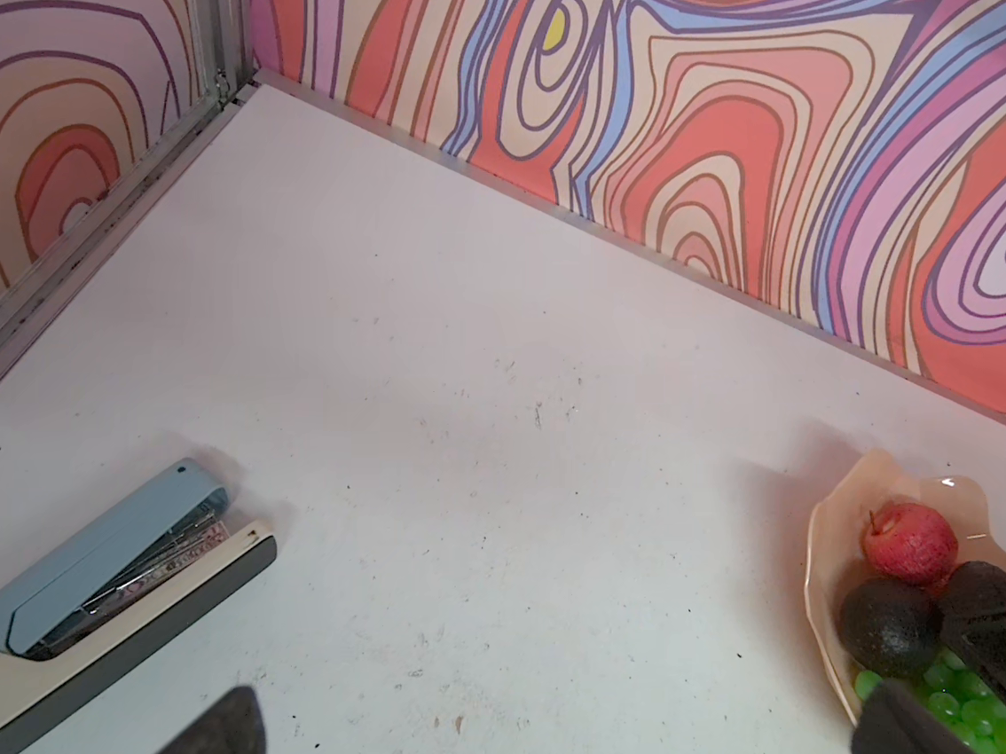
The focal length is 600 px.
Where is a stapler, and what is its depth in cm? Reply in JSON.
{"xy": [156, 560], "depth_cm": 29.8}
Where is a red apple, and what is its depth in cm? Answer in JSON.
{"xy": [907, 541], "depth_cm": 43.8}
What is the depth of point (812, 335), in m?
0.64
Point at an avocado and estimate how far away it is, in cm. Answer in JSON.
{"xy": [890, 615], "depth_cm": 40.2}
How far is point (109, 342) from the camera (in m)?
0.37
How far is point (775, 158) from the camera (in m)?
0.53
